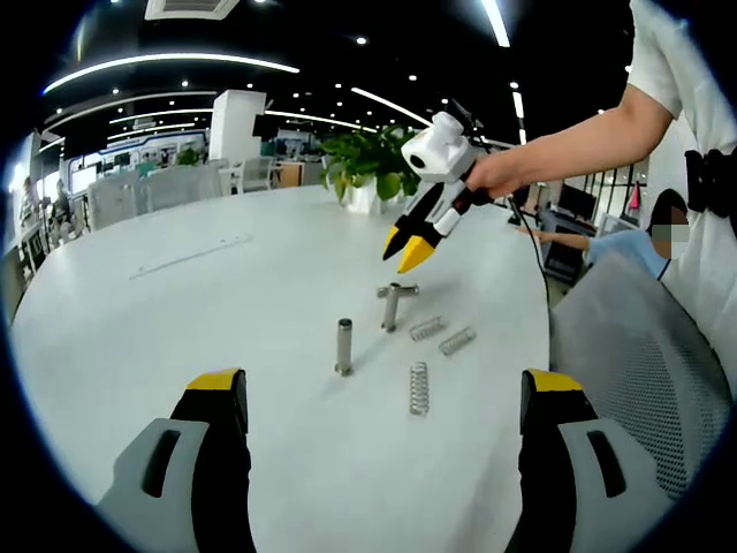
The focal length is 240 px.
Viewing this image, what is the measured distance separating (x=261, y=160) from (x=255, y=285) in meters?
3.078

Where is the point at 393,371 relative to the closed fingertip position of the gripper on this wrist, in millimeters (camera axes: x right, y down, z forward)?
(11, 39, 105)

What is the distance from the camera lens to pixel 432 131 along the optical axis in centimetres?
25.6

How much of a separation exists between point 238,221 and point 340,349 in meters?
0.551

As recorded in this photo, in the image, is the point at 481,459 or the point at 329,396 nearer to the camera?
the point at 481,459

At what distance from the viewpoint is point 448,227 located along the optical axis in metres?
0.272

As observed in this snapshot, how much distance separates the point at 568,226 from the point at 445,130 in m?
2.794

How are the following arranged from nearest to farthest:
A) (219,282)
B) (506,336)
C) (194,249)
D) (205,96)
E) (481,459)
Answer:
(481,459)
(506,336)
(219,282)
(194,249)
(205,96)

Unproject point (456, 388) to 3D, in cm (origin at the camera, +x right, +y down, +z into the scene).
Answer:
(7.4, 11.3, 20.5)

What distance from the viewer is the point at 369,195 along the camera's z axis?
743 mm

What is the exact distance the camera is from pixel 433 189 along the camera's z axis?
323 mm

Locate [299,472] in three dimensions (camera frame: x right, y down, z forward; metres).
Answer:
(-0.054, 0.138, 0.117)

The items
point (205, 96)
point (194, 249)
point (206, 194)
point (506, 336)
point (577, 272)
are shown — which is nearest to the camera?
point (506, 336)

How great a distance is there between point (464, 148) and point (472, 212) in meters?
0.963

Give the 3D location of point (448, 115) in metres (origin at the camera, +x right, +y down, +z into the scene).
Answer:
(0.085, -0.187, 0.244)

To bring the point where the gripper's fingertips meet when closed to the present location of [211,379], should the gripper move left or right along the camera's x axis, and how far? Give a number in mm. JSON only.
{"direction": "left", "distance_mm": 75}

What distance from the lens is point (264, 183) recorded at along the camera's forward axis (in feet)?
9.356

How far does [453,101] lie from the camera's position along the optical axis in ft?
4.991

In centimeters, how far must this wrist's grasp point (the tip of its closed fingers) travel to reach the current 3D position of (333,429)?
8.4

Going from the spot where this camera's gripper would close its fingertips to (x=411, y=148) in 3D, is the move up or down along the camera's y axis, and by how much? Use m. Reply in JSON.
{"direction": "up", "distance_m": 0.209}

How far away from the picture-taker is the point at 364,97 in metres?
5.014

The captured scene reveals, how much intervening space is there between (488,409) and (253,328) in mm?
256

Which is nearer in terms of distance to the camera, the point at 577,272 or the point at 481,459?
the point at 481,459

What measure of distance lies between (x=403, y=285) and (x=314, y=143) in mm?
6624

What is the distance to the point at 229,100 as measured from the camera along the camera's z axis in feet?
12.418

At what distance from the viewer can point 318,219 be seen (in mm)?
657
